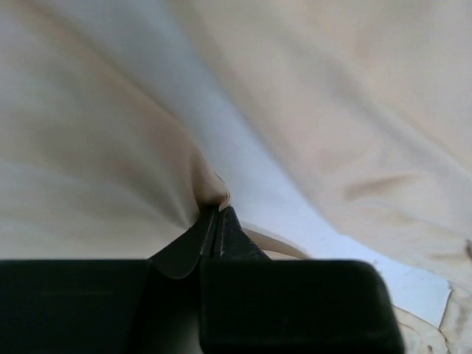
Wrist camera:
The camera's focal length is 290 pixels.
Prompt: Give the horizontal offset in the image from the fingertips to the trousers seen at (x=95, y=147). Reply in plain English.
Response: Lining my fingers up with the trousers seen at (x=95, y=147) takes a sideways move of 1.9 inches to the left.

